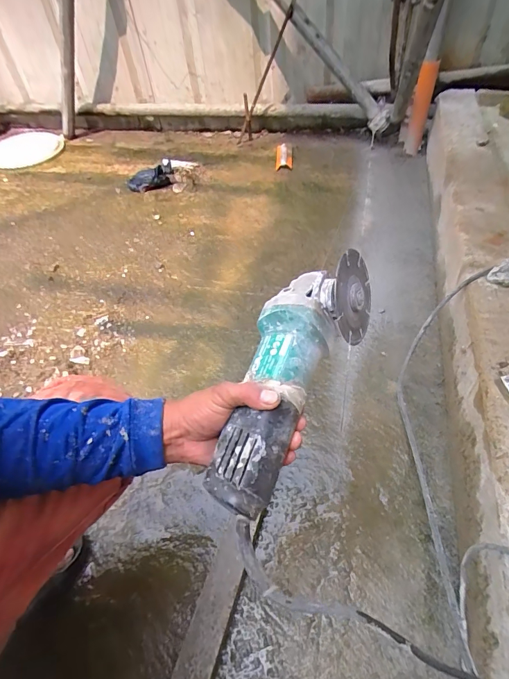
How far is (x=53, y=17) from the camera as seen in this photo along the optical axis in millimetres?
1637

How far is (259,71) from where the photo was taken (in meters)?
1.418

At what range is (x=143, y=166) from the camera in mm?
1527

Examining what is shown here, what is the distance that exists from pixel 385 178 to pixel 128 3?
35.78 inches

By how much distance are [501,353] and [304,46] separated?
3.958ft

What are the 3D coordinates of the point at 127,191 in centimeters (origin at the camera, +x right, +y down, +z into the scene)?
(-42.6, -49.6, 141.4)

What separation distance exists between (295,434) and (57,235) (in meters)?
1.168

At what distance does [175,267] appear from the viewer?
1136 mm

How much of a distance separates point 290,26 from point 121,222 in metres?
0.789

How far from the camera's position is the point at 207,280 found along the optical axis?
3.545ft

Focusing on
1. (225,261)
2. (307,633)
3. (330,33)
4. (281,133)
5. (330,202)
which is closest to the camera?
(307,633)

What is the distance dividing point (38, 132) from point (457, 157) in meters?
1.573

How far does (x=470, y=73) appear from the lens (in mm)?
1233

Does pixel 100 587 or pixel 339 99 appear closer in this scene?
pixel 100 587

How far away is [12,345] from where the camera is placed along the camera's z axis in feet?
3.174

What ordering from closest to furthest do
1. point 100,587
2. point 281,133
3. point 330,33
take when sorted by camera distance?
point 100,587 → point 330,33 → point 281,133

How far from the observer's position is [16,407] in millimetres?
349

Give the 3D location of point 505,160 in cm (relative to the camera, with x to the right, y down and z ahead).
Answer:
(62.4, -43.9, 96.9)

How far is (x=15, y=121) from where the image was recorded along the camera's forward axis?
5.590 ft

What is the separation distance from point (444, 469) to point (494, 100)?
1130 mm

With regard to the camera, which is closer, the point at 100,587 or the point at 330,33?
the point at 100,587

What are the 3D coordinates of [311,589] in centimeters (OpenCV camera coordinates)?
(8.6, 38.0, 57.1)

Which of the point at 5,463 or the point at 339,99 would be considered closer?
the point at 5,463
